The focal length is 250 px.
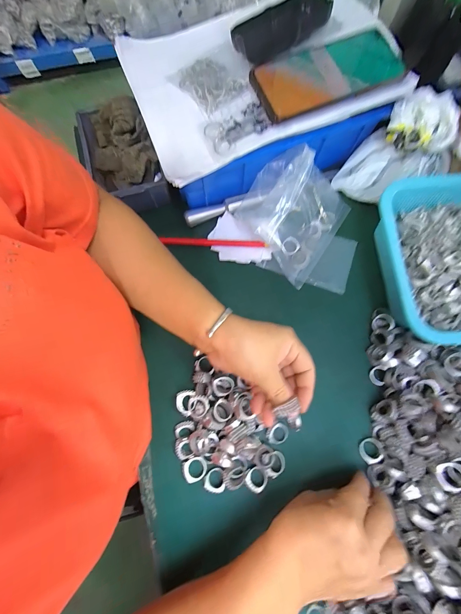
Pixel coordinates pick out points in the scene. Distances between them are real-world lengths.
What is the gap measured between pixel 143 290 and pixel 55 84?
2.099 m

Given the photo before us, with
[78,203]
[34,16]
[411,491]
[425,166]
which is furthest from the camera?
[34,16]

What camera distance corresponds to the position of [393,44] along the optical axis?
283 mm

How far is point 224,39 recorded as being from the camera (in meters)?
0.311

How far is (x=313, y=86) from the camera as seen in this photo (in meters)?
0.267

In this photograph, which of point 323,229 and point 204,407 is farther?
point 323,229

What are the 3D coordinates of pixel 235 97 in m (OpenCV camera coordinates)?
(0.006, -0.236, 0.285)

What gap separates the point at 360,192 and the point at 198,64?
25.7 cm

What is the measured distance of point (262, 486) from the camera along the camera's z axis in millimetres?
279

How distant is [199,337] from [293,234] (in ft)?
0.662

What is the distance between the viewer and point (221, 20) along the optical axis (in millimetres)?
313

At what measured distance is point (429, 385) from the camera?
0.270 metres

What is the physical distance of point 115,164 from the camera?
332 millimetres

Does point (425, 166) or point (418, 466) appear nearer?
point (418, 466)

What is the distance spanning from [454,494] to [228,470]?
0.218 meters

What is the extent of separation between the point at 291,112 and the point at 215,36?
0.166 m

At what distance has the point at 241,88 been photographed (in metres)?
0.287

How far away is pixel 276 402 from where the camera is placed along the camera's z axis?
23.4cm

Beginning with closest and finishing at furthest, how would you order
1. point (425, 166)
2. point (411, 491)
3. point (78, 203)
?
point (78, 203)
point (411, 491)
point (425, 166)

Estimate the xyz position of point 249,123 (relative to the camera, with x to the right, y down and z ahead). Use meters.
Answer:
(0.021, -0.202, 0.277)

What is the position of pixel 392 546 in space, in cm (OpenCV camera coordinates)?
(13.9, 20.5, 21.6)

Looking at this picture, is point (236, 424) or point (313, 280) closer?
point (236, 424)

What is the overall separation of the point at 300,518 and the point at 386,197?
350 mm
